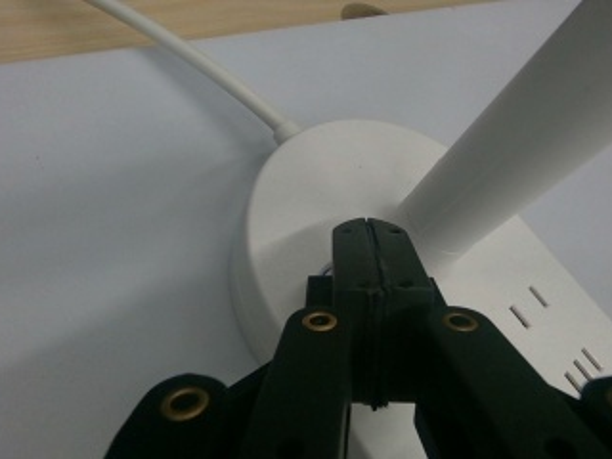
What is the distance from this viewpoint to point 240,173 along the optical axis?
15.5 cm

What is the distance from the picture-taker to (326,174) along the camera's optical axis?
127mm

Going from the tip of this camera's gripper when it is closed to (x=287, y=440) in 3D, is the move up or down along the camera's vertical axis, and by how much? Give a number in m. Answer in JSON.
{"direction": "down", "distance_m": 0.017}

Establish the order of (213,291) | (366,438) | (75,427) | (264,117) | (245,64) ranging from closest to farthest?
(366,438)
(75,427)
(213,291)
(264,117)
(245,64)

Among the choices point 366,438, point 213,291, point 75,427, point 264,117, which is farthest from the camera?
point 264,117

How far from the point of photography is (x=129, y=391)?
11.1 cm

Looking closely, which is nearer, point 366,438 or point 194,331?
point 366,438

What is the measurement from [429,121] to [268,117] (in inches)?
3.72

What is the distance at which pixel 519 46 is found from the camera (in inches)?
10.95

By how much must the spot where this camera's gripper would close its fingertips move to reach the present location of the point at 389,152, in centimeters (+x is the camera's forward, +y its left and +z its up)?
(2.7, -1.3, 3.4)

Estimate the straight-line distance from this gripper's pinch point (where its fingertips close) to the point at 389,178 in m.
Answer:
0.034

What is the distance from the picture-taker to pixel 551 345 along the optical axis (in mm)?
121

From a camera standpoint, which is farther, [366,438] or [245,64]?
[245,64]

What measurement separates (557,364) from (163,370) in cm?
11.3

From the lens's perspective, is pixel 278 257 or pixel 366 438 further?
pixel 278 257

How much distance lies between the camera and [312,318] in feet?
0.233

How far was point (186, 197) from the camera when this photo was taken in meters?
0.143

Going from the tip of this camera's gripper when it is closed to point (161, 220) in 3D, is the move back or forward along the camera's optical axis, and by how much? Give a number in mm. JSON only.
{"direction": "forward", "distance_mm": 24}

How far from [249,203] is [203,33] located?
0.467ft

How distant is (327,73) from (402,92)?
0.041m

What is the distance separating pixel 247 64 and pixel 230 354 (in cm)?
12.7

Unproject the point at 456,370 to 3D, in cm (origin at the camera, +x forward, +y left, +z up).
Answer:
(5.9, -2.2, -2.0)

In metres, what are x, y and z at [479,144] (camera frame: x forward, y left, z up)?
(0.085, -0.036, 0.018)

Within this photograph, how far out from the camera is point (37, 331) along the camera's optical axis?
0.365ft

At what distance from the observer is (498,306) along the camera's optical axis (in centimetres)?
12.1

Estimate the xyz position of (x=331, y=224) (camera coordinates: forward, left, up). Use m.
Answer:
(0.118, -0.007, 0.001)

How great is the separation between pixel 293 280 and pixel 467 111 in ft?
0.545
